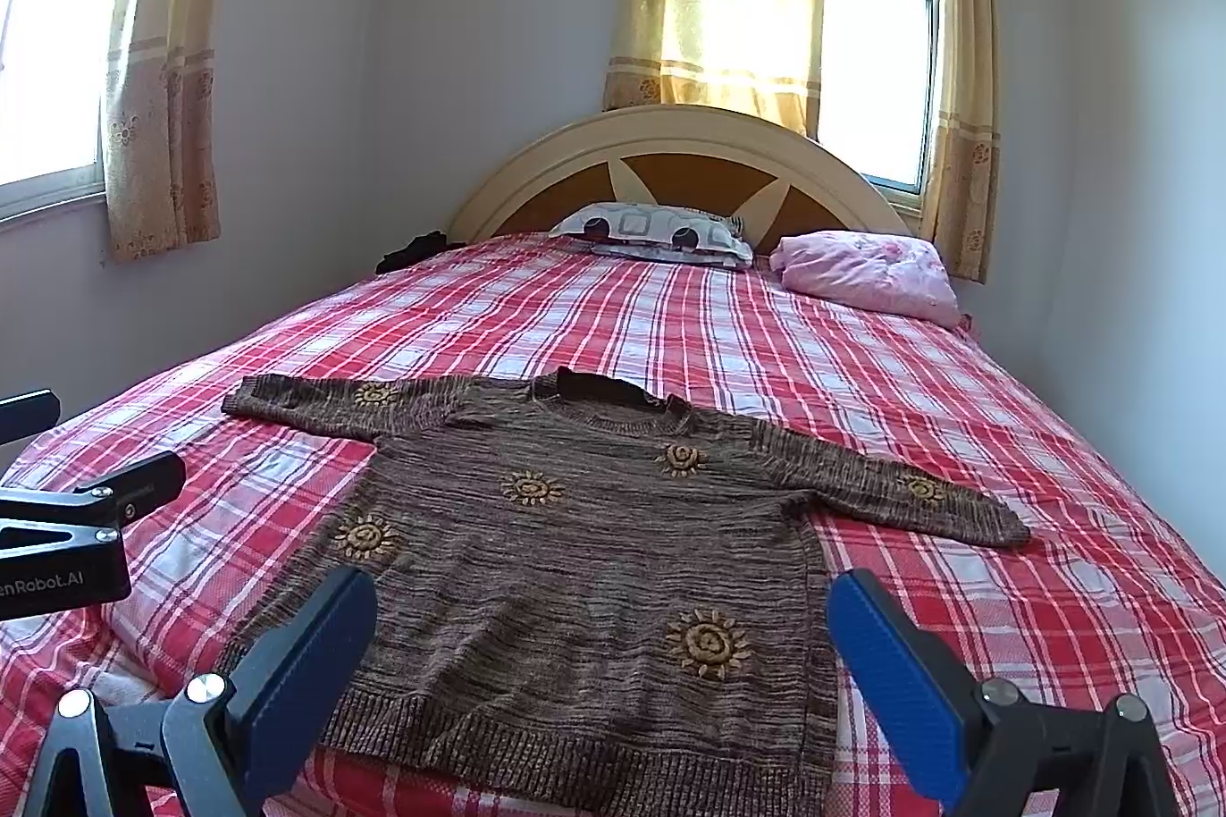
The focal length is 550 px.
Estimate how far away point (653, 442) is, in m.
0.590
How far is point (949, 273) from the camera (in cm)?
171.3
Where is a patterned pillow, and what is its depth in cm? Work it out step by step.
Pixel: (617, 227)
Edge pixels: (559, 223), (742, 240)
Size in the image = √((742 - 559)² + (240 - 223)²) = 184 px
Real size ≈ 57.8 cm
Depth = focal length · real size / size in the image = 550 · 57.8 / 184 = 172.8 cm
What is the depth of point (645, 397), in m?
0.663
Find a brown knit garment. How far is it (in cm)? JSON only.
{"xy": [596, 562], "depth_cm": 41.3}
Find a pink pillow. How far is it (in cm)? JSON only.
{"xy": [869, 272], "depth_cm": 143.7}
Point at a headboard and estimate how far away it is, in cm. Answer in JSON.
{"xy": [726, 163], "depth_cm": 180.6}
